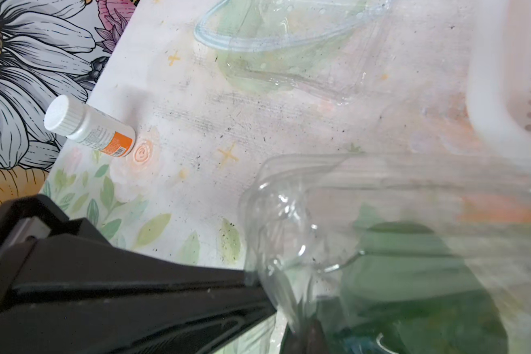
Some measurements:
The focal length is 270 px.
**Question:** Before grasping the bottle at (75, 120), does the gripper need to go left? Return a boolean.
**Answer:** true

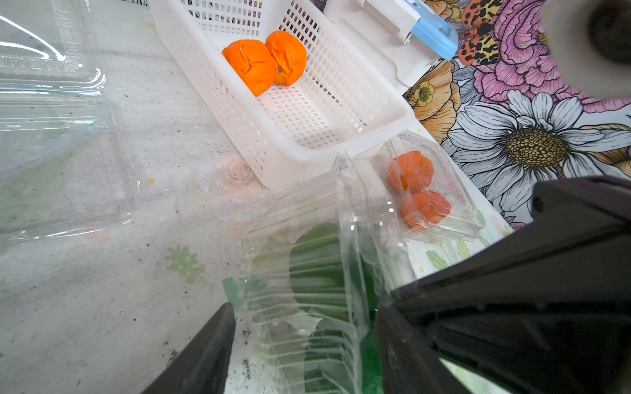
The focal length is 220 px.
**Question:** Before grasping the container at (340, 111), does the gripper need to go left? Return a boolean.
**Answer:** false

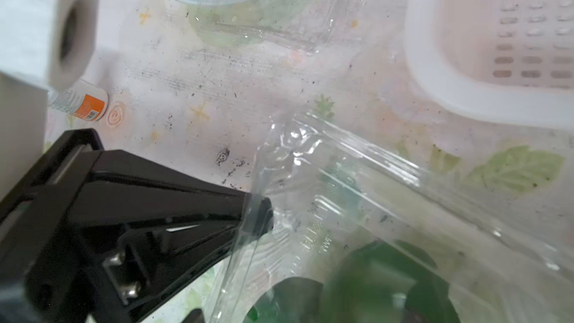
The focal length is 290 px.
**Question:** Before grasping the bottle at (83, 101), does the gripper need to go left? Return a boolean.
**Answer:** true

